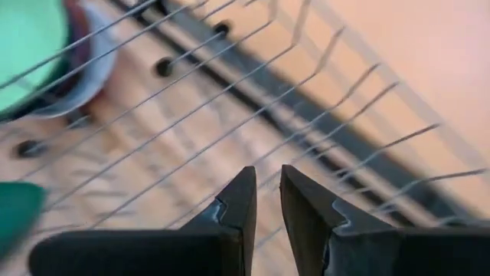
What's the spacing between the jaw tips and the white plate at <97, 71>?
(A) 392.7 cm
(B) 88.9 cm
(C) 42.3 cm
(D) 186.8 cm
C
